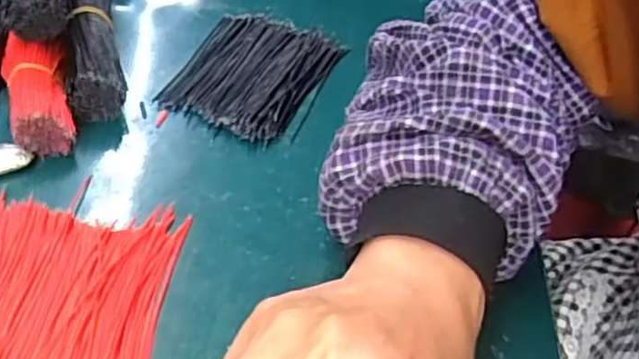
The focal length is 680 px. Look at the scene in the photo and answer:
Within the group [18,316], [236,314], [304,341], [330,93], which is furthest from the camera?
[330,93]

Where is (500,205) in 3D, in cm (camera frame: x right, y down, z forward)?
(7.8, 1.1, 30.7)

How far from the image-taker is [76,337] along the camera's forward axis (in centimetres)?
28.3

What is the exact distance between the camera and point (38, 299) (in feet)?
0.945

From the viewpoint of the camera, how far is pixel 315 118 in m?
0.406

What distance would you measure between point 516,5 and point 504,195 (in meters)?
0.113

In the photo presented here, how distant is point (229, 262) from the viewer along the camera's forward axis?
33.3 centimetres

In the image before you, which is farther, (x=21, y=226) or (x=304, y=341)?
(x=21, y=226)

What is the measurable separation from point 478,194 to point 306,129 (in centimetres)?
12.8

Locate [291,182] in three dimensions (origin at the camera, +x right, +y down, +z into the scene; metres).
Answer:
(-0.016, 0.001, 0.371)

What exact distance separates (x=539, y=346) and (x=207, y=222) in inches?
6.71

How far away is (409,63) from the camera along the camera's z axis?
0.365 m

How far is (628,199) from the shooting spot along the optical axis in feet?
2.300

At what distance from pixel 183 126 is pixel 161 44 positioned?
68 millimetres

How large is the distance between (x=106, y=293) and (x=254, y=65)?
0.577ft

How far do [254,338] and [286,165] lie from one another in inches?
5.98

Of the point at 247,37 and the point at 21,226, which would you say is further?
the point at 247,37

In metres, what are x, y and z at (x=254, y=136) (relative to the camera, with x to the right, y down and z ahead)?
(-0.037, -0.024, 0.379)

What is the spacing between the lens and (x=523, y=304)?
1.117 feet

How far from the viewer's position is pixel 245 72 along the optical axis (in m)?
0.407

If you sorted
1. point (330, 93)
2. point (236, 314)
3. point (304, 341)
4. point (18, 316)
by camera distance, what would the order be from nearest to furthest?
point (304, 341)
point (18, 316)
point (236, 314)
point (330, 93)

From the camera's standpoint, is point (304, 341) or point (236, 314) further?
point (236, 314)

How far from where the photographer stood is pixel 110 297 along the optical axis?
0.297 meters
